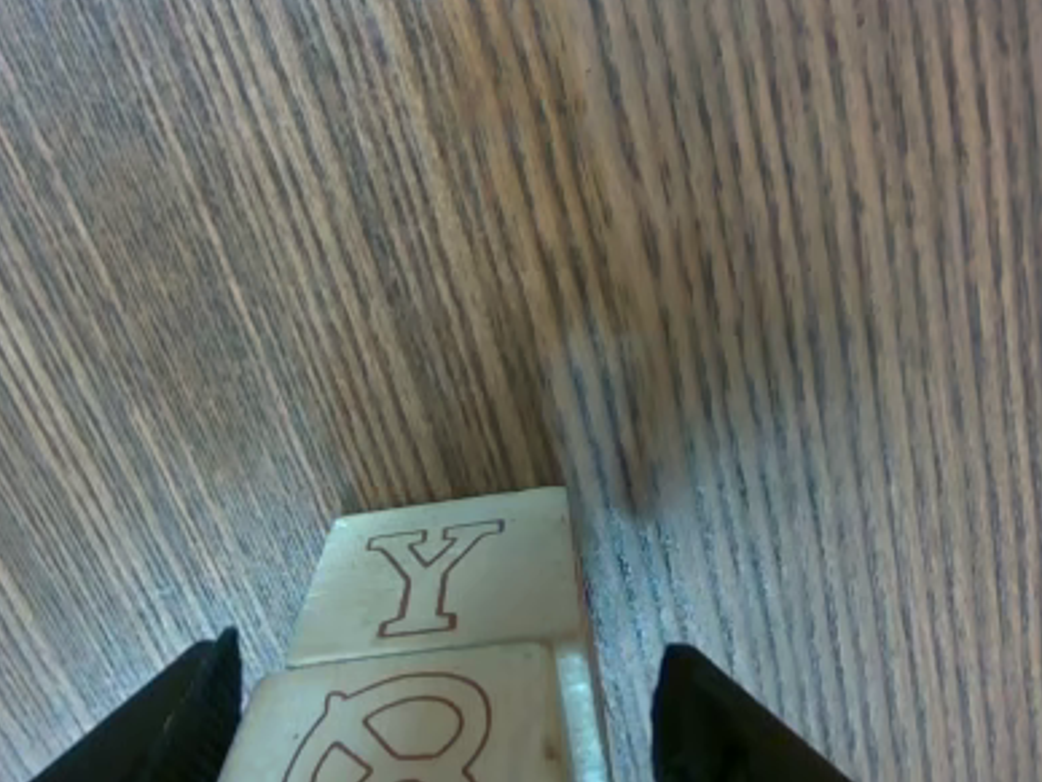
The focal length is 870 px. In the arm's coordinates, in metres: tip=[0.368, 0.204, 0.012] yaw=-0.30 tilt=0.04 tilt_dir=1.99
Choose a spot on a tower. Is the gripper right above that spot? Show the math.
Tower: at (433, 694)
Spot straight below the gripper: (449, 565)
Offset right in the image: about -0.001 m
Offset up in the image: about 0.010 m, after correcting for the viewing angle (in raw pixels, the point is below the landing spot)
Image right, in the arm's axes = (cos(yaw), sin(yaw)) = (cos(-0.30), sin(-0.30)) = (0.955, -0.296)
Image up, in the arm's axes = (-sin(yaw), cos(yaw)) = (0.296, 0.955)
Move = offset right * image right + offset up * image up = -0.001 * (0.955, -0.296) + 0.010 * (0.296, 0.955) = (0.002, 0.010) m
New position = tip + move = (0.368, 0.204) + (0.002, 0.010) = (0.370, 0.214) m
Distance to move = sqrt(0.002^2 + 0.010^2) = 0.010 m
Lined up (within 0.02 m)? 0.010 < 0.02, so yes
